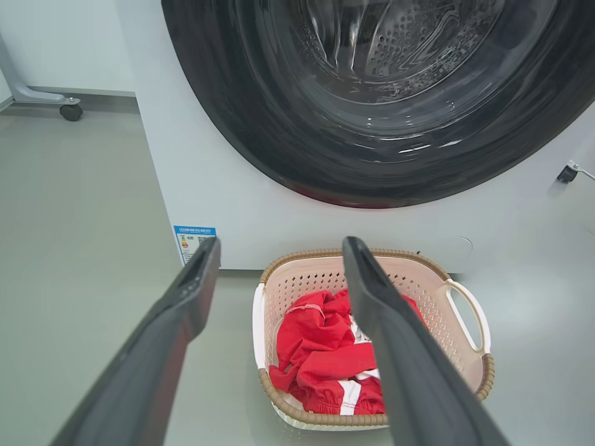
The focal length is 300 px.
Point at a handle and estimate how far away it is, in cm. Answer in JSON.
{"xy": [450, 284], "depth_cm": 45.1}
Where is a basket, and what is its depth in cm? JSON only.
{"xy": [302, 273], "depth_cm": 49.4}
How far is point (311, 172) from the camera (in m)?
0.399
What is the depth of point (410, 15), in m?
0.334
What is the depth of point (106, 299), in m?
0.566
